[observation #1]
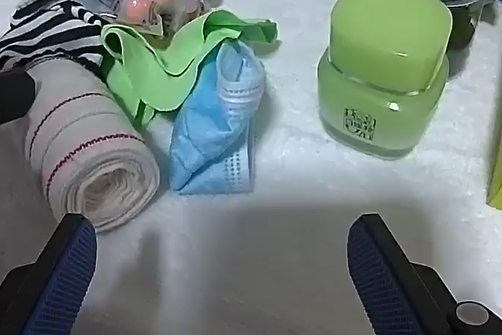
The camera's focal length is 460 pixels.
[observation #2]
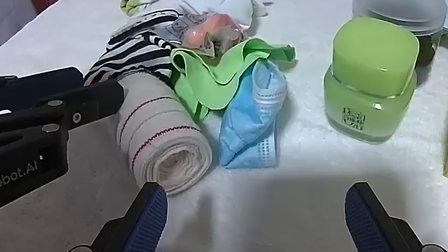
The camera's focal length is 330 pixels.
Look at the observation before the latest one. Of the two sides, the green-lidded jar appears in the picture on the right.
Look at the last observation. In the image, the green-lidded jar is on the right.
